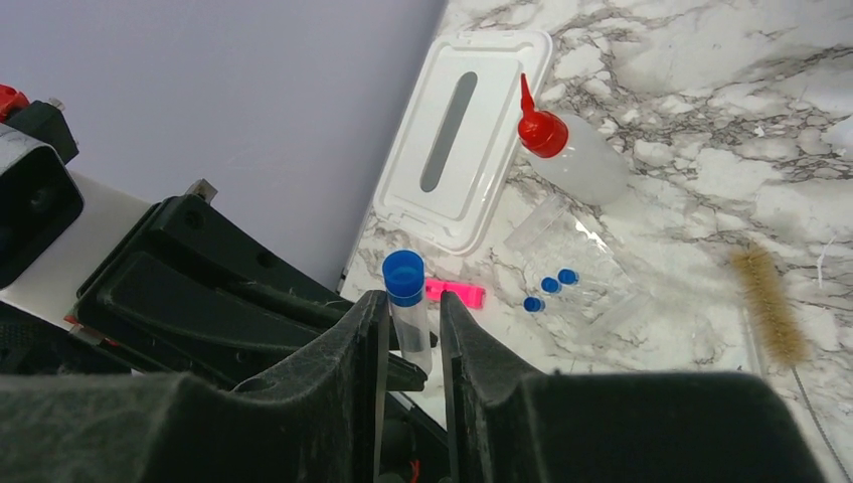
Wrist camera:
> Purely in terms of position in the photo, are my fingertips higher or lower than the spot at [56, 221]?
Lower.
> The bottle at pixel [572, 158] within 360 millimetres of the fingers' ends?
Yes.
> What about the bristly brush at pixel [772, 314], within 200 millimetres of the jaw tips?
No.
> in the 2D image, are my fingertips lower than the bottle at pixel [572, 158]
Yes.
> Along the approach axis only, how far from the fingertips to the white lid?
385 millimetres.
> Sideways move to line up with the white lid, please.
39 millimetres to the right.
